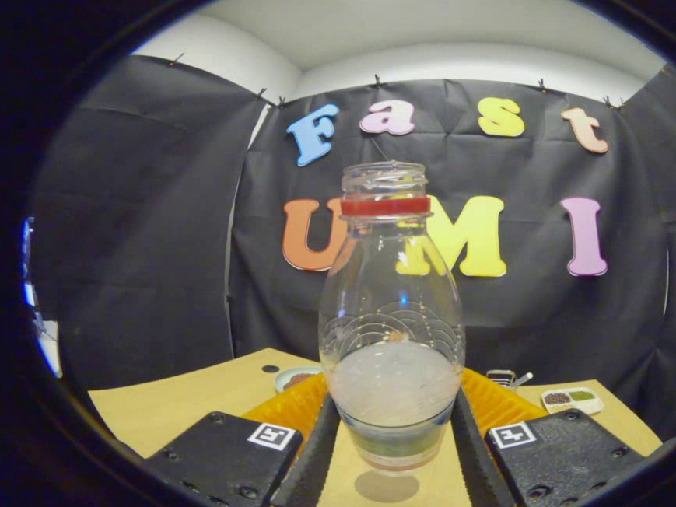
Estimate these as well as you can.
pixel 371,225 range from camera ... 9.3 cm
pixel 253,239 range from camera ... 108.8 cm
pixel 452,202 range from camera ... 74.9 cm
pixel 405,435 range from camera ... 8.7 cm
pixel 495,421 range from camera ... 6.8 cm
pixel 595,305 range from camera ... 45.6 cm
